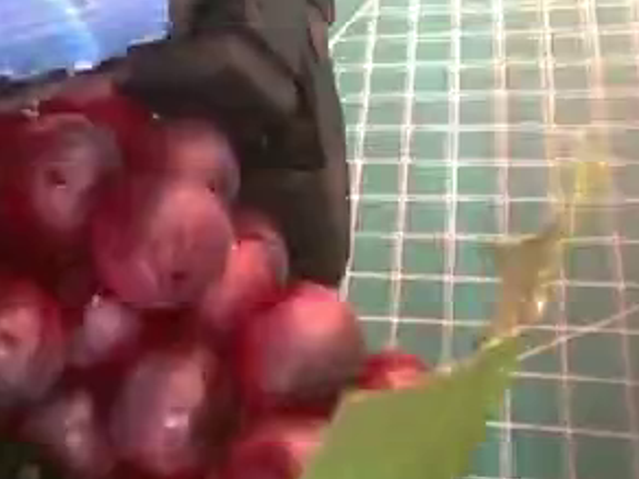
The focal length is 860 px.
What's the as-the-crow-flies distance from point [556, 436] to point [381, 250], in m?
0.047
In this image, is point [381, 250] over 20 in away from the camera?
nope
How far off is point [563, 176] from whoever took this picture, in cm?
18.0
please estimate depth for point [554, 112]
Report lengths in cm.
19.1
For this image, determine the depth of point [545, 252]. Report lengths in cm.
16.4
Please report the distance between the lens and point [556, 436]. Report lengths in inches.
5.7
